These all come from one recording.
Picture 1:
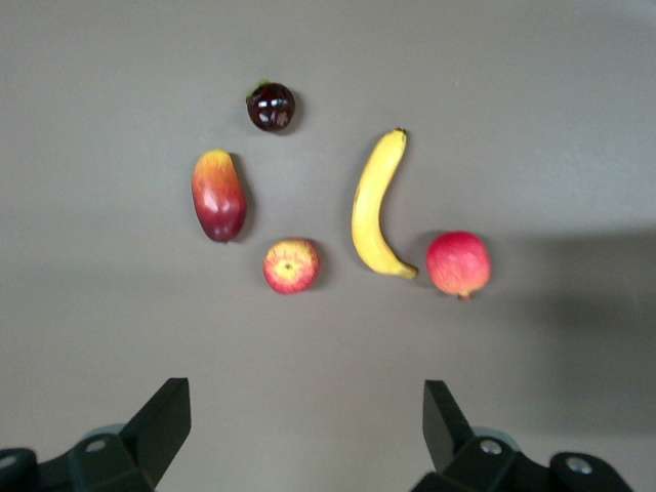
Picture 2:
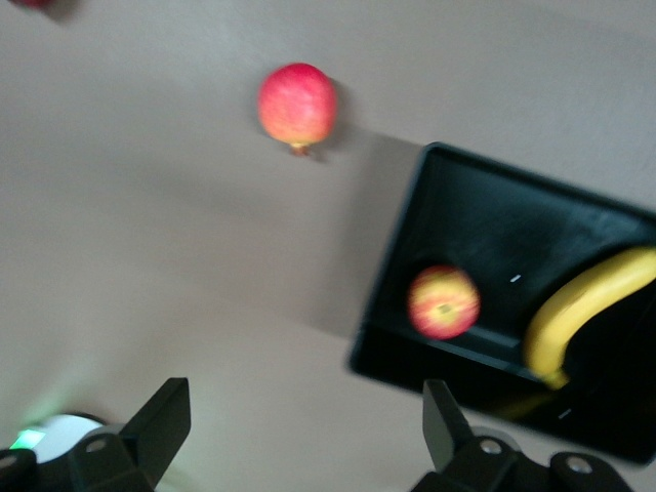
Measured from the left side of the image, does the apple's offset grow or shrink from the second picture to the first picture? shrink
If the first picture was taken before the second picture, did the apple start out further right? no
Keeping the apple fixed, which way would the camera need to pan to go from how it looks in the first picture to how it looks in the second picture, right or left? left
